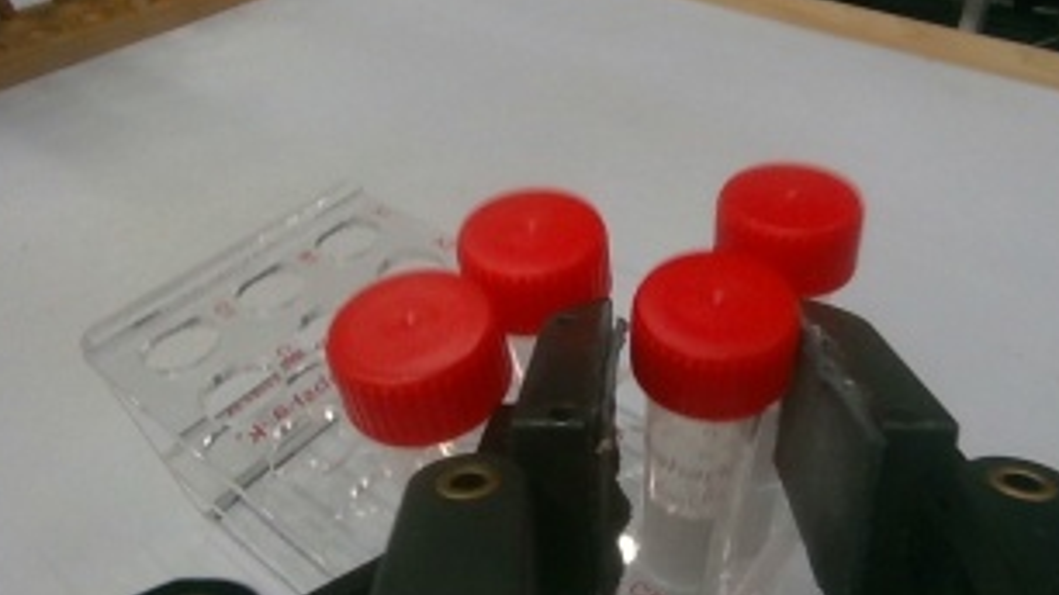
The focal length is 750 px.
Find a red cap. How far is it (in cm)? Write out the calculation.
Position in the image: (718, 333)
Edges: (716, 250), (716, 420)
Apparent span = 420 − 250 = 170 px
Actual span ≈ 2.0 cm
Distance from the camera = focal length × actual span ÷ apparent span = 750 × 2.0 ÷ 170 = 8.8 cm
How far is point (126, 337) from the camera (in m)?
0.171
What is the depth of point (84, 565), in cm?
20.8
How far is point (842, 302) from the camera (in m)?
0.279
